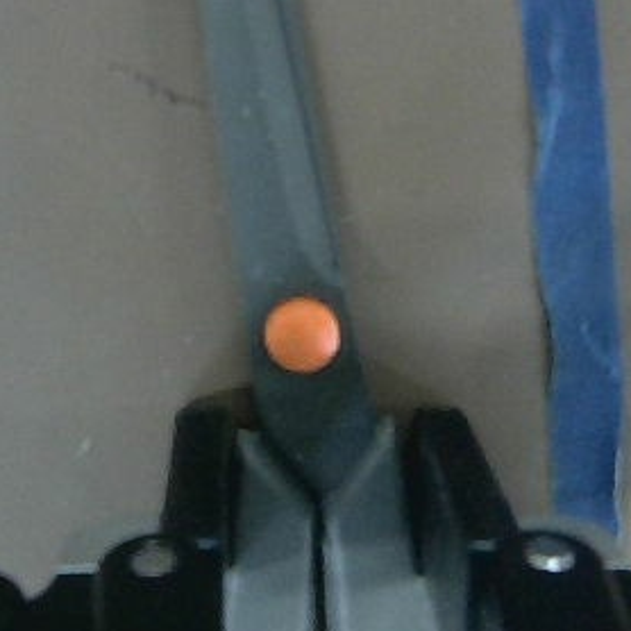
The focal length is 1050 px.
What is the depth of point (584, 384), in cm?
14.9
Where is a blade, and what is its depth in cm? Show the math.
Pixel: (318, 423)
Edge pixels: (214, 107), (310, 89)
Apparent size = sqrt((310 - 214)^2 + (107 - 89)^2) = 98 px
Real size: about 1.3 cm
Distance = focal length * real size / apparent size = 1050 * 1.3 / 98 = 13.9 cm
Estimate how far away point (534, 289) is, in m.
0.146
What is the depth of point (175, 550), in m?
0.118
